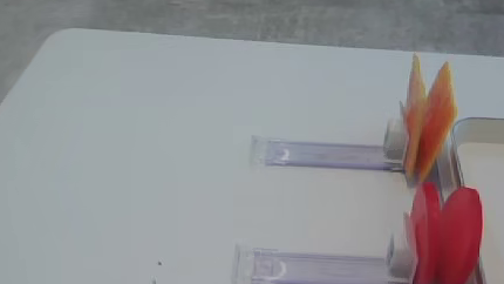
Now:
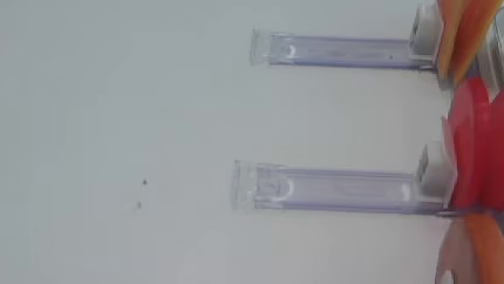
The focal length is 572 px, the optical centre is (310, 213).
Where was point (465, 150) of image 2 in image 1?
[423, 240]
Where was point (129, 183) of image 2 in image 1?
[146, 264]
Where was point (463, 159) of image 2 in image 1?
[421, 247]
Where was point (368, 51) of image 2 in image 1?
[348, 154]
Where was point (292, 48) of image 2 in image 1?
[286, 152]
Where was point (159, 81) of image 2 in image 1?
[173, 178]
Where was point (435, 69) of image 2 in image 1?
[403, 171]
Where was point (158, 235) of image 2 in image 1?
out of view
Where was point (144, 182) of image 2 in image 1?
[159, 263]
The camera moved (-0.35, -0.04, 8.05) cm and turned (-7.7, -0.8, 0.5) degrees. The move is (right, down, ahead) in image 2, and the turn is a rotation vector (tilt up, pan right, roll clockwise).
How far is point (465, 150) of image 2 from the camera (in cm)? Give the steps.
Match in image 1: (423, 240)
Lens distortion: small
With the camera's turn undone = (423, 240) rotated by (7.7, 0.8, -0.5) degrees = (432, 162)
Parallax in x = 432 - 465 = -33 px
Pixels from centre = 432 - 310 = 122 px
Depth = (focal length * move right - pixels from centre * move ahead) / parallax = (572 * (-0.35) - 122 * 8.05) / (-33) = (-200.2 - 982.1) / (-33) = -1182.3 / (-33) = 35.8 cm
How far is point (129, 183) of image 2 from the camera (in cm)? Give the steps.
Match in image 1: (146, 264)
Lens distortion: small
With the camera's turn undone = (146, 264) rotated by (7.7, 0.8, -0.5) degrees = (155, 188)
Parallax in x = 155 - 129 = 26 px
Pixels from centre = 155 - 310 = -155 px
Depth = (focal length * move right - pixels from centre * move ahead) / parallax = (572 * (-0.35) - (-155) * 8.05) / 26 = (-200.2 - (-1247.75)) / 26 = 1047.55 / 26 = 40.3 cm
